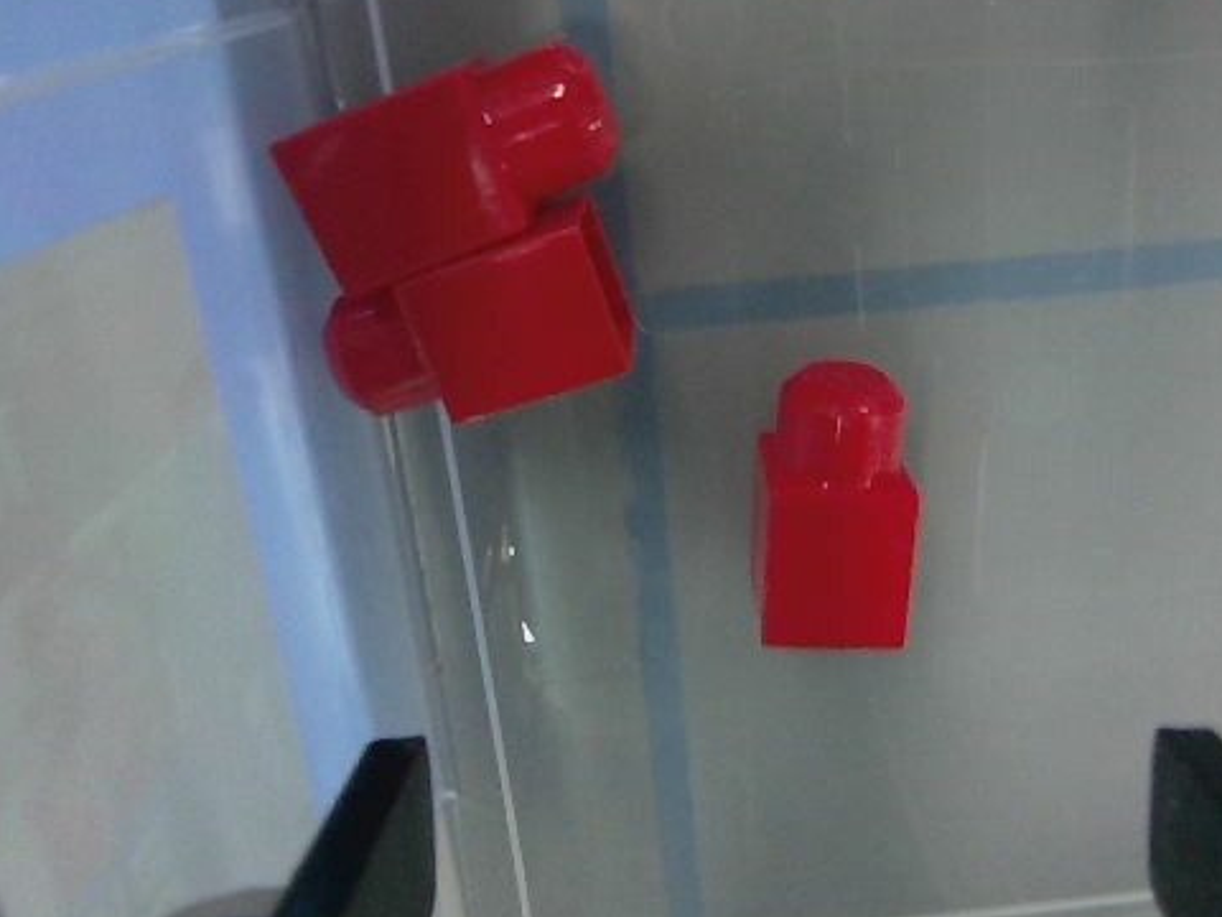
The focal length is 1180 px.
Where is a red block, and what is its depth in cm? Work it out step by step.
Position in the image: (833, 520)
Edge pixels: (836, 362), (836, 648)
Size in the image = 648 - 362 = 286 px
Physical size: about 5.9 cm
Distance = focal length * physical size / size in the image = 1180 * 5.9 / 286 = 24.3 cm
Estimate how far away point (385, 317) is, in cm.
22.4
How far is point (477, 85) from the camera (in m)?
0.214
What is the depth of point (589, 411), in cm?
26.8
